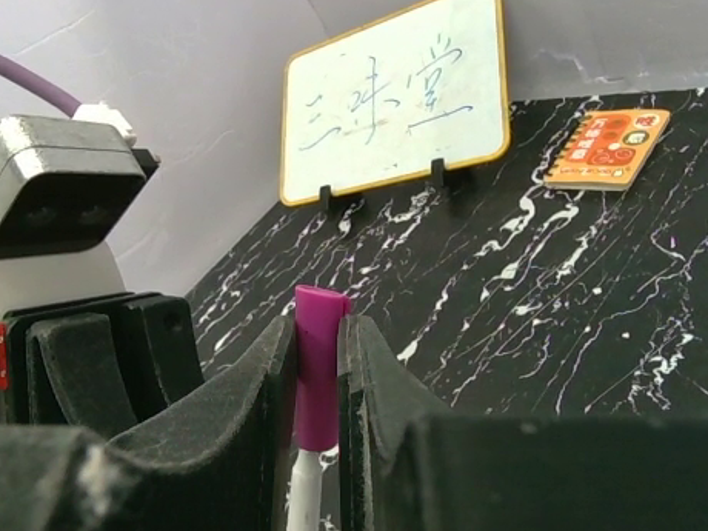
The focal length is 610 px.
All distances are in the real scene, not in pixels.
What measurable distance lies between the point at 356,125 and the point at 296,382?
0.60 m

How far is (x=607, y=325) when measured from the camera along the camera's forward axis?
0.41 m

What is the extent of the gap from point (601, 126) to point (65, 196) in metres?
0.51

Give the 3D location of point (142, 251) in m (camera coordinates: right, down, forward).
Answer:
(-0.268, -0.018, 0.765)

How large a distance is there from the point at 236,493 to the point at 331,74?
73.4 centimetres

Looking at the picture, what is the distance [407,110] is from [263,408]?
0.62m

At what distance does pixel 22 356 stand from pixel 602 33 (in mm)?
612

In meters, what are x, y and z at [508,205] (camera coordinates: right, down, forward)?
(0.146, -0.057, 0.570)

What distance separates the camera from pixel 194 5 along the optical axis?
75.7 cm

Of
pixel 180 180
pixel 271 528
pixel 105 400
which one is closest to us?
pixel 271 528

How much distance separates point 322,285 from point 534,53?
35.2 centimetres

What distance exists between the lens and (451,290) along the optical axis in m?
0.52

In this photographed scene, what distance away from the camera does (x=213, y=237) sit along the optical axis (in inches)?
32.18

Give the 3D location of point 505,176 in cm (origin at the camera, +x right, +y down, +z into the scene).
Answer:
(15.2, -8.9, 60.6)

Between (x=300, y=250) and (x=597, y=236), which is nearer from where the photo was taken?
(x=597, y=236)

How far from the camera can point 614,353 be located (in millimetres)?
396

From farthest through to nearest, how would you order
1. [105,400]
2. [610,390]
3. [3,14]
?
1. [3,14]
2. [610,390]
3. [105,400]

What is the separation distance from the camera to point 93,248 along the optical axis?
21.2 centimetres

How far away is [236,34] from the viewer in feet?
2.61

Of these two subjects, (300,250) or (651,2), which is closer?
(651,2)

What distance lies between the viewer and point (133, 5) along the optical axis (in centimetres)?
71.3

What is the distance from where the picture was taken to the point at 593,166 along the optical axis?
20.89 inches

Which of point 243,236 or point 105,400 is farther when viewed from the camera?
point 243,236
